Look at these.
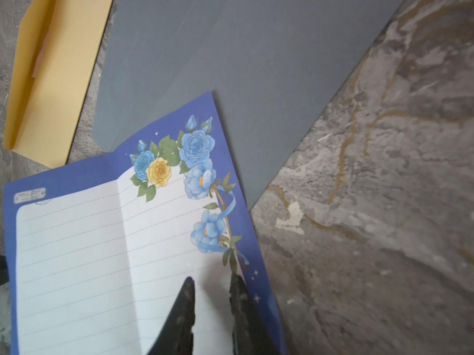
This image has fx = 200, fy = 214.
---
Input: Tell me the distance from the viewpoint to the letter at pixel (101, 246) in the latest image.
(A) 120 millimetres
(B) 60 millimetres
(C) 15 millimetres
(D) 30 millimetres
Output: A
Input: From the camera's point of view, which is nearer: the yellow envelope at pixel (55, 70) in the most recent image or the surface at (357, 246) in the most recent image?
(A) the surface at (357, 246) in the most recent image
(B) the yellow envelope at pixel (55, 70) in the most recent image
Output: A
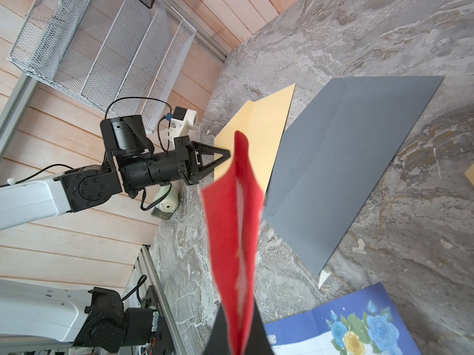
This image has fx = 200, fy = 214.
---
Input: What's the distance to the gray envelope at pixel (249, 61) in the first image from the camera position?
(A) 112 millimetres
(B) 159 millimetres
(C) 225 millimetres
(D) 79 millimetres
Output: A
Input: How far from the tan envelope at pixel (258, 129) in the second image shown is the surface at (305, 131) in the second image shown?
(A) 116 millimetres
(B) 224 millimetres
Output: A
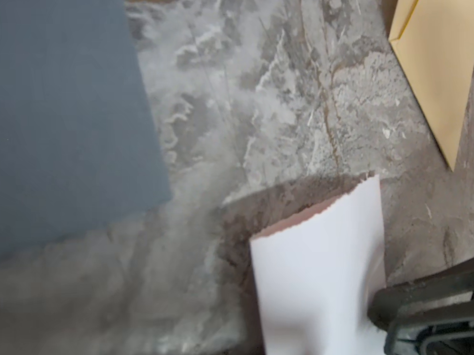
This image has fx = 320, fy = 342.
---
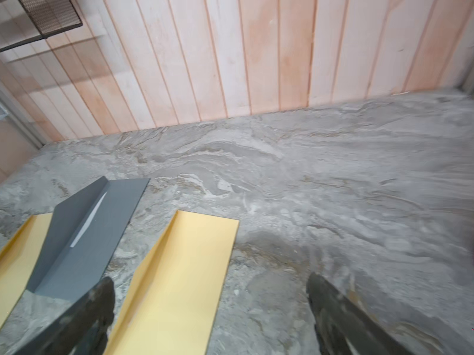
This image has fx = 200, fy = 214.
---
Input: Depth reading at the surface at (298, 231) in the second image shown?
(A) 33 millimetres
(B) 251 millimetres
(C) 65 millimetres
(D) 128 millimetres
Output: B
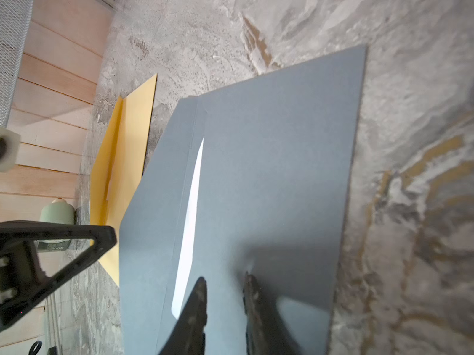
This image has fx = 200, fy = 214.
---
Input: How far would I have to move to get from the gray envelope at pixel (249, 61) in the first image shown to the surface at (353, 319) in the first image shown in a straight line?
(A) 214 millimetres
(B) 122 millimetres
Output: B
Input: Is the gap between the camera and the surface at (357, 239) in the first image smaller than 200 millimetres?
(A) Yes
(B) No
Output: A
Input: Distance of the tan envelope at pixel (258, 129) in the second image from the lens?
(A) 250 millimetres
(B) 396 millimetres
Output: B
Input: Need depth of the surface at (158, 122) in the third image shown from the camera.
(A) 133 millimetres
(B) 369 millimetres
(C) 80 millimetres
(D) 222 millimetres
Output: C
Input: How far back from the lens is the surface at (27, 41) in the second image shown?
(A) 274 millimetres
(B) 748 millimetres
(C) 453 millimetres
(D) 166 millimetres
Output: C
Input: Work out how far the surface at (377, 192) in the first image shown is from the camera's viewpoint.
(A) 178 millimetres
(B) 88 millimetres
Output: B
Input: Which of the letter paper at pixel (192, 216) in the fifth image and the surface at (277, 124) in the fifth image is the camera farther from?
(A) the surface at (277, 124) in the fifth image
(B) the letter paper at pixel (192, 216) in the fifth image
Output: B
